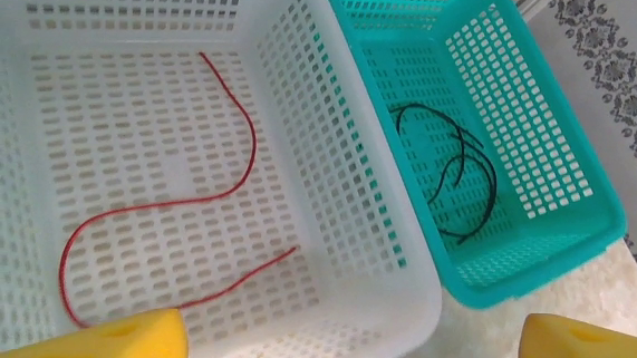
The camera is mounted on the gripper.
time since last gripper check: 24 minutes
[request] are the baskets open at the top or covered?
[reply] open at the top
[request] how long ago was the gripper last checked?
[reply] 24 minutes ago
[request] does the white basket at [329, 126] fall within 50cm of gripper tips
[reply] yep
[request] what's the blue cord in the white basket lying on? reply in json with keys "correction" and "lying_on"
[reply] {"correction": "the cord in the white basket is red, not blue", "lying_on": "the basket's perforated bottom"}
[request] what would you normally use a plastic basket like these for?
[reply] holding and sorting small things
